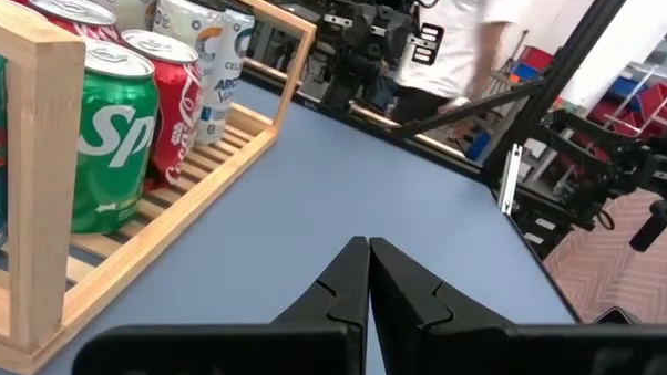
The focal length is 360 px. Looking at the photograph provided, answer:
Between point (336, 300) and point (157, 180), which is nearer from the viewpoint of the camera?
point (336, 300)

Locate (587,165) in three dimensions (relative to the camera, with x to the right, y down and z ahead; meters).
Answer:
(0.527, -0.046, 0.737)

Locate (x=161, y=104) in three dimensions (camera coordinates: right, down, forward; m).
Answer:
(-0.123, -0.059, 0.254)

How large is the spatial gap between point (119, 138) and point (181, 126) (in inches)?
2.46

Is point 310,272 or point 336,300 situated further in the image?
point 310,272

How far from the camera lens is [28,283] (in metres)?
0.151

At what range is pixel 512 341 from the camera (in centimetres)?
3.5

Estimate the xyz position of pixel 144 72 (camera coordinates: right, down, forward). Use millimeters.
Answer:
(-113, -69, 214)

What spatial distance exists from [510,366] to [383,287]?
0.049 m

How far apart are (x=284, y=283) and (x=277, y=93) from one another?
1.645 feet

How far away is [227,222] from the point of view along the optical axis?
32.4 cm

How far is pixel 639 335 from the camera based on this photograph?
0.114 feet

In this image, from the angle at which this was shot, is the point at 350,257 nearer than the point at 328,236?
Yes

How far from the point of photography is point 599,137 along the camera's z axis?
698 millimetres

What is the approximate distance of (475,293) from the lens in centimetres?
40.1

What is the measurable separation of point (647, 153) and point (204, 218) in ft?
2.587

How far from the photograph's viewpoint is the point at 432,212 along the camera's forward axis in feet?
1.781

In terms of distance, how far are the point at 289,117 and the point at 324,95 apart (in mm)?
127

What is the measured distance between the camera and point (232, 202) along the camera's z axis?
1.150 feet

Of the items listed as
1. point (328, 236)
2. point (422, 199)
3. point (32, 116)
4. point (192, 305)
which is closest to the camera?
point (32, 116)

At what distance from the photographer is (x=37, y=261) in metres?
0.150

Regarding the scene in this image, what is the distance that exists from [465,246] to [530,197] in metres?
0.421

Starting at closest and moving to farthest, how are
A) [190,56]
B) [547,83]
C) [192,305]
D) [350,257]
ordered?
[350,257]
[192,305]
[190,56]
[547,83]
